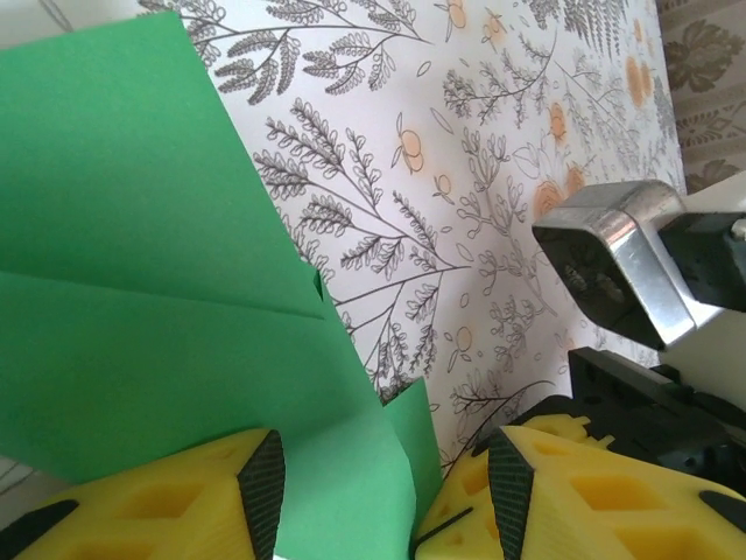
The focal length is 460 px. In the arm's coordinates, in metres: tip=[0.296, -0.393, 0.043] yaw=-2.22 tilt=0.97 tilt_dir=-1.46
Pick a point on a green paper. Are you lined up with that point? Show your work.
Green paper: at (408, 413)
Where the gripper would land if lowered straight down: (327, 436)
Offset right in the picture ≈ 0.037 m
Offset up in the picture ≈ 0.001 m
Picture right, in the arm's axes = (cos(yaw), sin(yaw)) = (cos(-2.22), sin(-2.22)) = (-0.605, -0.797)
Picture up, in the arm's axes = (-sin(yaw), cos(yaw)) = (0.797, -0.605)
Move = offset right * picture right + offset up * picture up = 0.037 * (-0.605, -0.797) + 0.001 * (0.797, -0.605) = (-0.022, -0.030) m
Goal = tip + move = (0.296, -0.393) + (-0.022, -0.030) = (0.274, -0.423) m
Length of the move = sqrt((-0.022)^2 + (-0.030)^2) = 0.037 m
Lined up (within 0.02 m)? 0.037 >= 0.02, so no
